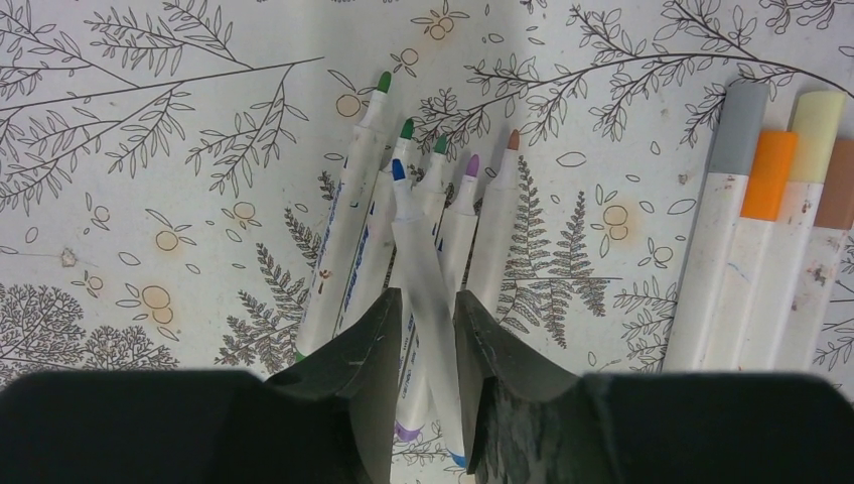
The approach-axis offset between the TCP and the uncapped blue-tipped pen at [413, 237] is 8mm.
For the fingers to line up with the uncapped blue-tipped pen at [413, 237], the hand should shift 5mm to the left.
